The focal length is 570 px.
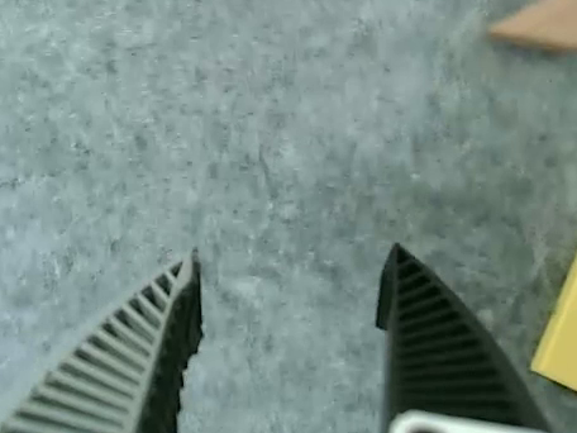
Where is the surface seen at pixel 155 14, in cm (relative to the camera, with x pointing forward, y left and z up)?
(21.2, 5.1, 7.6)

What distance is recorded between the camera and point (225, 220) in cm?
20.5

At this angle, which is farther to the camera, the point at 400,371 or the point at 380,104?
the point at 380,104

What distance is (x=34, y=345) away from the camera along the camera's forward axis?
20.8 centimetres

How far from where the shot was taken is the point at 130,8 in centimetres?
21.3

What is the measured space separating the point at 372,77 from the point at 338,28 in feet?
0.073

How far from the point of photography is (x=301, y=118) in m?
0.204

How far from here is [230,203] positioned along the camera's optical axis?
0.205 meters

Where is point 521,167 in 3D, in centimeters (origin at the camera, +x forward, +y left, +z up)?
(19.6, -7.8, 1.7)

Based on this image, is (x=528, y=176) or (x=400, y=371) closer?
(x=400, y=371)

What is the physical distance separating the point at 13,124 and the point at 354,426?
0.546ft

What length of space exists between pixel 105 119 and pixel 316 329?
4.31 inches

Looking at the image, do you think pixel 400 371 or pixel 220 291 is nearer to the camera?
pixel 400 371

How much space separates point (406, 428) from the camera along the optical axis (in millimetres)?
78

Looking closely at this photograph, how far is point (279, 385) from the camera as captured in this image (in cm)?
20.0

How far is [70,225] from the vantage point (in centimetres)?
20.9

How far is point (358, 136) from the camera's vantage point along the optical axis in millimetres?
202

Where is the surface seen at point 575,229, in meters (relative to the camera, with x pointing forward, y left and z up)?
(0.194, -0.094, -0.004)

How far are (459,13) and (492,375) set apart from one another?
148mm

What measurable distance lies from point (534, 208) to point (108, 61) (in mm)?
161

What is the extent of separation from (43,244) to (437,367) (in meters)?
0.163
